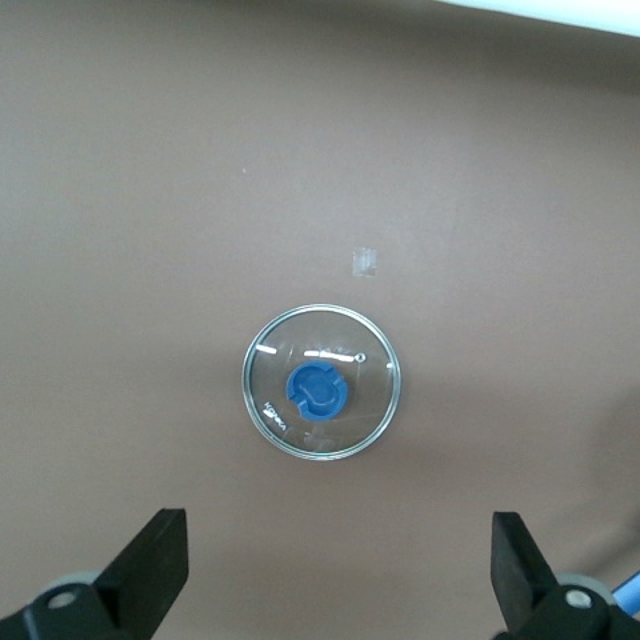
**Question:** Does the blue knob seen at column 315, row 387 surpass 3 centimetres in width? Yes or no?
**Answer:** yes

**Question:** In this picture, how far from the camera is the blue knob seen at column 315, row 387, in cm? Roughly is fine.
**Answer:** The blue knob seen at column 315, row 387 sits about 52 centimetres away.

